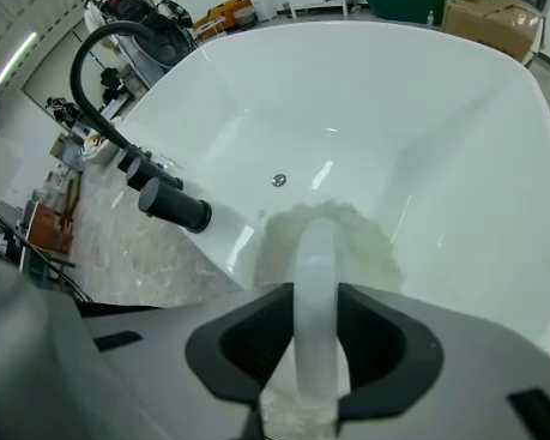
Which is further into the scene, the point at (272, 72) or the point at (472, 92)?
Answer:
The point at (272, 72)
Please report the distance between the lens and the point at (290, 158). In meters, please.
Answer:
0.82 m
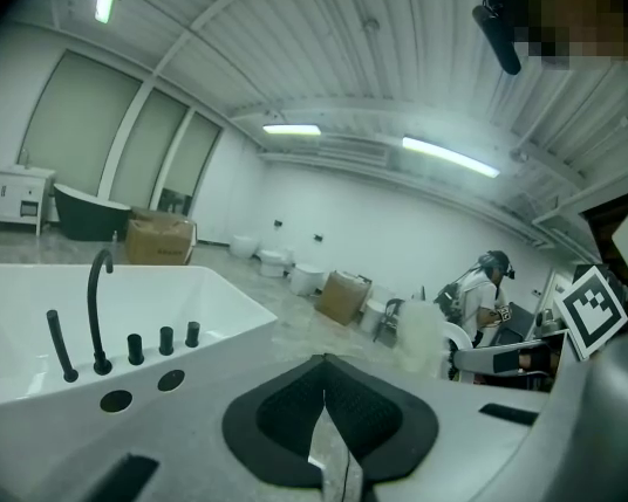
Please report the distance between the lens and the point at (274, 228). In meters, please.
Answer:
4.23 m
